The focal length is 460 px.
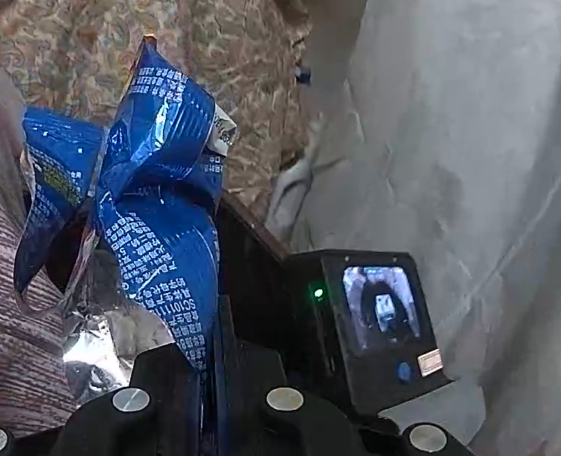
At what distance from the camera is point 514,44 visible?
1.098 feet

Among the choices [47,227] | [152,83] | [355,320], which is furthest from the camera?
[355,320]

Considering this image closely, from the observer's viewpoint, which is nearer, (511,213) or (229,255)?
(511,213)

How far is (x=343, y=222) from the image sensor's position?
54.6 cm

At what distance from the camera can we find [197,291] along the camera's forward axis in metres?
0.103

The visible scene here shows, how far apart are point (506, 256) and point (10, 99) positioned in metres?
0.430

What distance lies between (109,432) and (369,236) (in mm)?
452

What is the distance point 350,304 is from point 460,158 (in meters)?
0.241

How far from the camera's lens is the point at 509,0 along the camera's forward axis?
330 mm

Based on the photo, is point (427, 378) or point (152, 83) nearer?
point (152, 83)

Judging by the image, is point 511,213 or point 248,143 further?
point 248,143

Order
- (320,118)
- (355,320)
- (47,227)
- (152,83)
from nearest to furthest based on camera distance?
(152,83) → (47,227) → (355,320) → (320,118)

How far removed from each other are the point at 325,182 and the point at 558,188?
1.084 feet

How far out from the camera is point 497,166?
36.9 centimetres

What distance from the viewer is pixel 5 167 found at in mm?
188

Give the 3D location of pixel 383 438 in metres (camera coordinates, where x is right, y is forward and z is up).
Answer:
(0.021, 0.082, -0.041)

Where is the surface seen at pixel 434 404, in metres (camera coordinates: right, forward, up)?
(0.073, 0.191, -0.080)

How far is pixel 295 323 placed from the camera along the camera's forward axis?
22.8 cm

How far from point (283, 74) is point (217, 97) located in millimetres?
118

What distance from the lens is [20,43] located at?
50.5cm

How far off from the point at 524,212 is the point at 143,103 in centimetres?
34.9

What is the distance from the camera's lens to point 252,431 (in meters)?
0.079

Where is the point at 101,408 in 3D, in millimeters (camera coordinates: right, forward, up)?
(-32, 75, -34)
